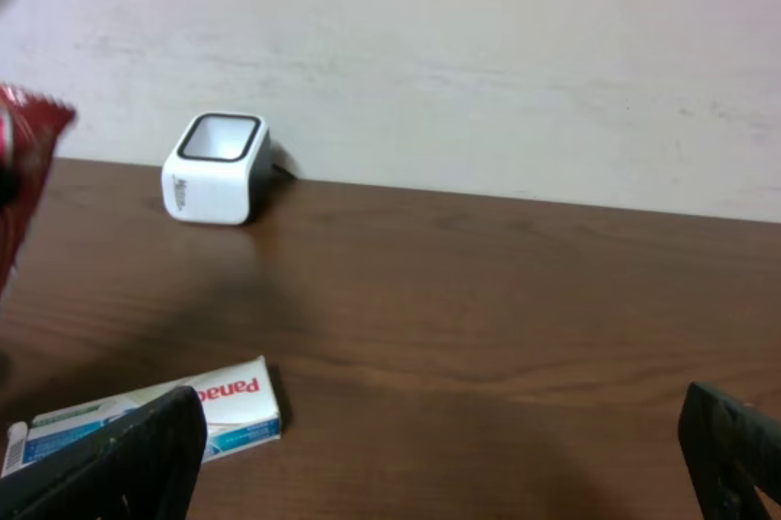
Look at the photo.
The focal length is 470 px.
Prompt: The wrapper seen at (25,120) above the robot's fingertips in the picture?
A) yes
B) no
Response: A)

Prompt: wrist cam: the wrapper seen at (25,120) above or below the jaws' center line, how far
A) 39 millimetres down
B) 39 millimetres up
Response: B)

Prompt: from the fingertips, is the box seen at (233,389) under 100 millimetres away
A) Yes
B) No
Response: B)

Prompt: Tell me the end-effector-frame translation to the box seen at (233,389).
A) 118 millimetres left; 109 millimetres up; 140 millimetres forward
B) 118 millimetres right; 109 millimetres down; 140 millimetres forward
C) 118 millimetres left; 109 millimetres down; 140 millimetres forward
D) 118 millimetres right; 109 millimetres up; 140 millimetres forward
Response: C)

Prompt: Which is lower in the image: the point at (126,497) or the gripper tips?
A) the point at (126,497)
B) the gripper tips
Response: A)

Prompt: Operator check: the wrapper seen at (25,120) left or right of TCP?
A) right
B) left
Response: B)

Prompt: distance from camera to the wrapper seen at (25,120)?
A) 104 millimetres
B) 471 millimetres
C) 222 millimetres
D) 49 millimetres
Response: C)

